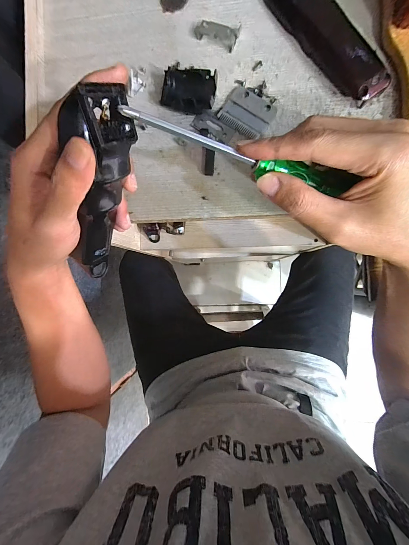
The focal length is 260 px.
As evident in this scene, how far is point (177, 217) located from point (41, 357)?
0.23 m

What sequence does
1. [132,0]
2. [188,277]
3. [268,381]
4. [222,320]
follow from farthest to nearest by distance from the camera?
1. [188,277]
2. [222,320]
3. [268,381]
4. [132,0]

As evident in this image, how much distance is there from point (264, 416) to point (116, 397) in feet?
2.21

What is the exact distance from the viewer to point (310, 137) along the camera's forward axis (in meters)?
0.16

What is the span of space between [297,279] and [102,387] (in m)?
0.47

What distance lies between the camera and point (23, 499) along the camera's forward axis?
0.774 ft

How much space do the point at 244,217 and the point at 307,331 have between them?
0.39 meters

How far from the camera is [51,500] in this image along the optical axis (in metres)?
0.24

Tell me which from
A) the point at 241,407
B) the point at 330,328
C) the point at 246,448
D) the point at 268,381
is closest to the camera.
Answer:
the point at 246,448

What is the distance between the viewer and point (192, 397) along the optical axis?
48.1 centimetres

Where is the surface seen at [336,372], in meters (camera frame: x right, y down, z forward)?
(0.274, 0.207, 0.534)

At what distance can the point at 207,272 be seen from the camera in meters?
1.17

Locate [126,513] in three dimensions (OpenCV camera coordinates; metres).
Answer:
(-0.072, 0.225, 0.239)

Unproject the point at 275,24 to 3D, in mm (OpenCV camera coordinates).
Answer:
(66, -231, 239)

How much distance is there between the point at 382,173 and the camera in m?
0.15

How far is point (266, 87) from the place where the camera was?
0.794 ft

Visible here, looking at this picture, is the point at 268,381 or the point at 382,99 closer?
the point at 382,99

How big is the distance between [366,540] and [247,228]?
436 millimetres

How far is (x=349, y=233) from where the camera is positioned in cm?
17.9

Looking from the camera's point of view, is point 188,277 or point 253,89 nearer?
point 253,89

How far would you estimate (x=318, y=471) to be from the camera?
0.27 m

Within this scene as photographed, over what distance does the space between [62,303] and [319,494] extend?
0.32 meters

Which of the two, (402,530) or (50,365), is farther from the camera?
(50,365)
